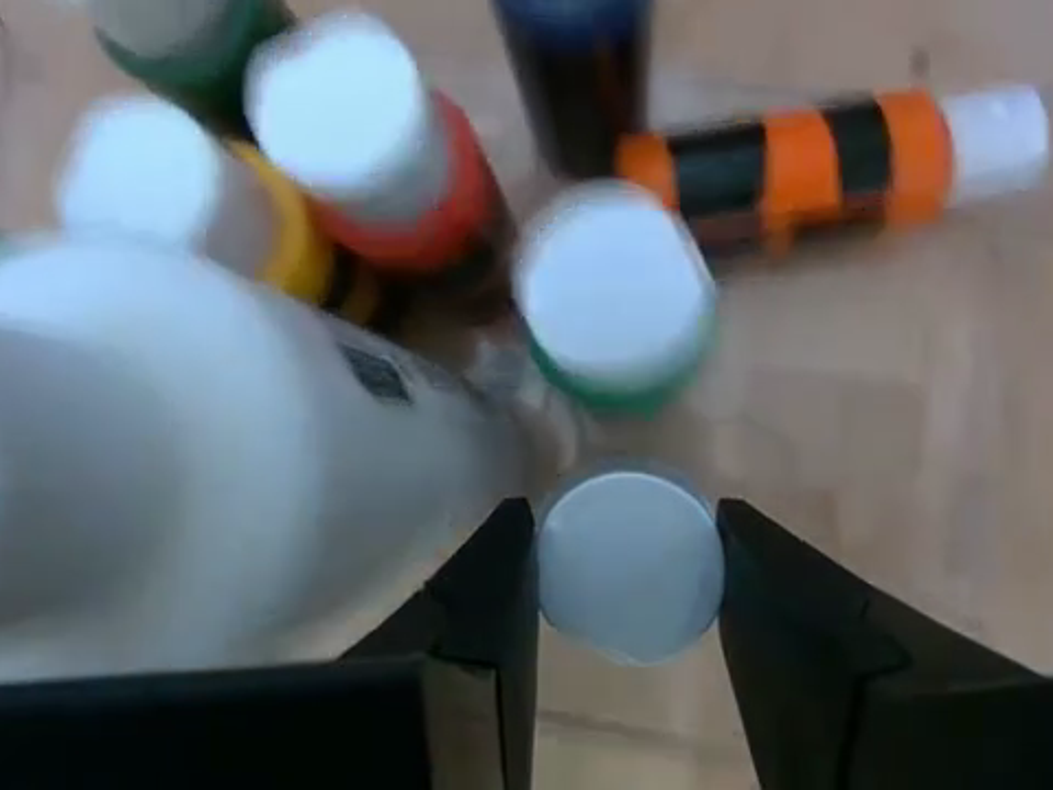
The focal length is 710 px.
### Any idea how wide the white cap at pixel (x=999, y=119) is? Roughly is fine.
1 inch

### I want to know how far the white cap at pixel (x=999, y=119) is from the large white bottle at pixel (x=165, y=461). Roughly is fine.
8 inches

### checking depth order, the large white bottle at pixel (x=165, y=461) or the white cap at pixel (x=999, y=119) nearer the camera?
the large white bottle

